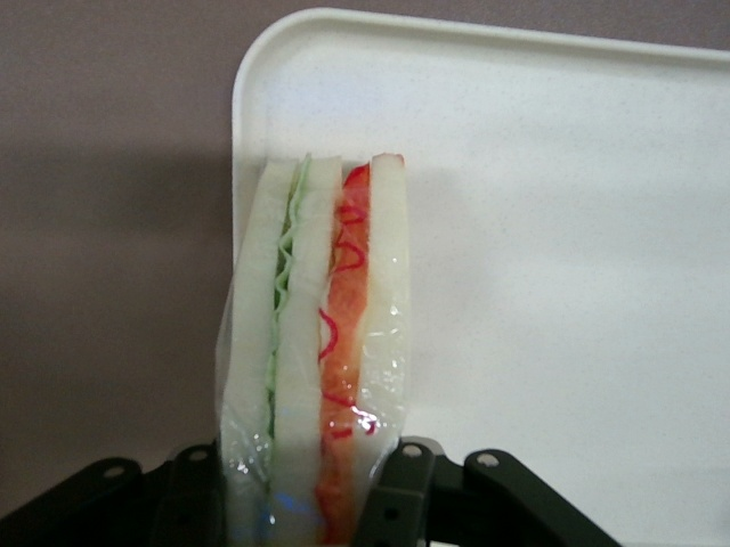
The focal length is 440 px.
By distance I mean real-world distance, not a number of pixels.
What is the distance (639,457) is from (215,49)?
28.0cm

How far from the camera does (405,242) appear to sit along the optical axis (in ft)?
0.388

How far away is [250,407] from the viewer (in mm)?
102

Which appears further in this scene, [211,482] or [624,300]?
[624,300]

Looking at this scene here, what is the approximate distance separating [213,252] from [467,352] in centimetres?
12.5

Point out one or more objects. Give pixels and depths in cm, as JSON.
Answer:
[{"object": "sandwich", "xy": [319, 343], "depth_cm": 10.5}, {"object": "beige tray", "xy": [546, 227], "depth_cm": 19.3}]

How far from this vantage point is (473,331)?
20.7 cm

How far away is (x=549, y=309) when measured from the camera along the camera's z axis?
20.5cm

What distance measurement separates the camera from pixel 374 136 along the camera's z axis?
0.179m

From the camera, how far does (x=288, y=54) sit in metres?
0.168

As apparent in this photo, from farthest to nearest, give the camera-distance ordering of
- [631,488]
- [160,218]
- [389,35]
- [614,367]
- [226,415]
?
[631,488] > [614,367] > [160,218] > [389,35] > [226,415]

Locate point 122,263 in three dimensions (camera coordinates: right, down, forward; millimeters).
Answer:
(-109, -7, 195)

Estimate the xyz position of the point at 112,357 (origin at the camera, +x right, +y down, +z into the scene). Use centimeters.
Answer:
(-12.1, 3.7, 20.9)

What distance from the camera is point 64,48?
0.552ft

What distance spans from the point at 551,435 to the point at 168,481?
0.189 m

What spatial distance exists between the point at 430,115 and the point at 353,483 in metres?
0.140

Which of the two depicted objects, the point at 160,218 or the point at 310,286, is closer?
the point at 310,286

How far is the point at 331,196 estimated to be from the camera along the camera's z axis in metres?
0.126
